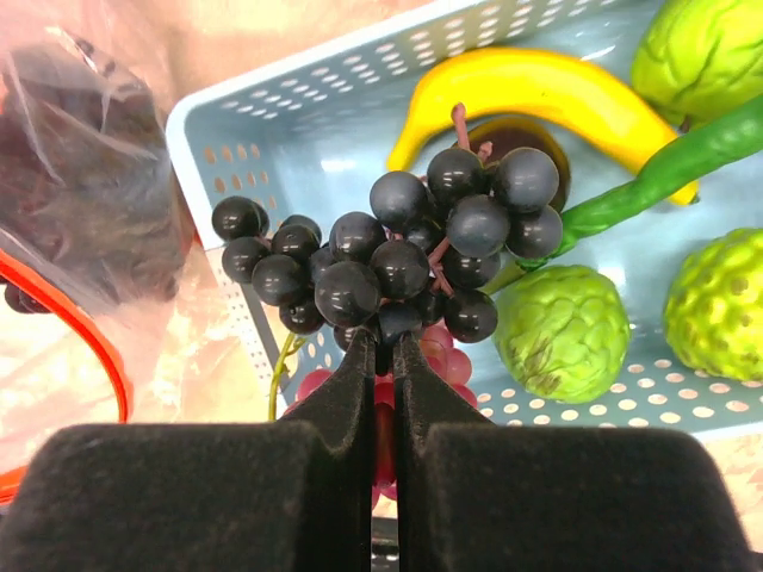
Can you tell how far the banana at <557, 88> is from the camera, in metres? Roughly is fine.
0.22 m
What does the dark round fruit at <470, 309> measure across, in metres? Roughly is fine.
0.02 m
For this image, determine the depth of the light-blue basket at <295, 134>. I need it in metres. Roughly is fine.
0.27 m
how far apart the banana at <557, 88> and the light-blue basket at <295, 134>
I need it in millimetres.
146 mm
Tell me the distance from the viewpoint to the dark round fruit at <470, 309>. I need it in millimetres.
163 mm
